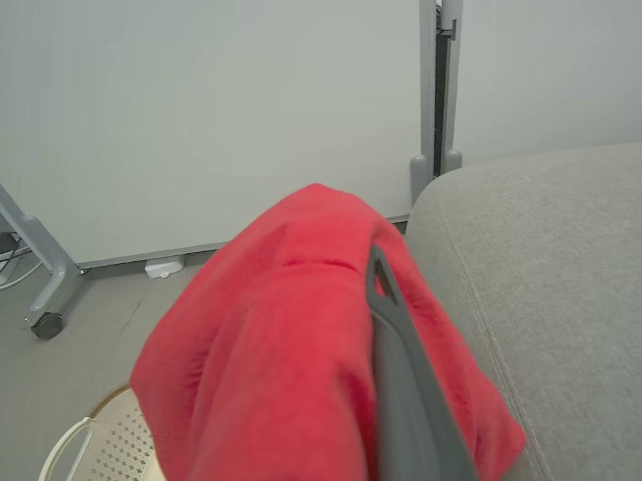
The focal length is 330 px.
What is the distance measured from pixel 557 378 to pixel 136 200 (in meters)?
0.862

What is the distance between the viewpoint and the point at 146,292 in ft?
2.932

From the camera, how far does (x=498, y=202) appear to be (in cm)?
34.3

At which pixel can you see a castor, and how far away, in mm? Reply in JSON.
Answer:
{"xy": [47, 325], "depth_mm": 819}

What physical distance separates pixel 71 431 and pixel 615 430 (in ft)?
1.890

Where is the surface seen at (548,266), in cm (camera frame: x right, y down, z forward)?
(19.3, 2.2, 25.3)

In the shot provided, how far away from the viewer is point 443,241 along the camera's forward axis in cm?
35.1

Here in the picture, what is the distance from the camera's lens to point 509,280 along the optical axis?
262 millimetres

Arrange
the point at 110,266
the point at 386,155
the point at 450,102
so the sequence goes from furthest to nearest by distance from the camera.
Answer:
the point at 110,266, the point at 386,155, the point at 450,102

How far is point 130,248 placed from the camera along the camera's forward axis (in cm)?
89.1

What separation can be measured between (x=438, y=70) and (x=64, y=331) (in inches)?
41.16

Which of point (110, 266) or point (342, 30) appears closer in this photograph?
point (342, 30)

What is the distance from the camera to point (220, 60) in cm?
61.1

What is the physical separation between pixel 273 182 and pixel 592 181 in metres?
0.608

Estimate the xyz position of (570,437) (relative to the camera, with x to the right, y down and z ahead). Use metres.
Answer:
(0.145, 0.117, 0.170)

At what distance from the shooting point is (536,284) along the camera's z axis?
0.806 ft

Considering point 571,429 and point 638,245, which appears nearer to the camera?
point 571,429

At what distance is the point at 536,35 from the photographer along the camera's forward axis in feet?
1.816
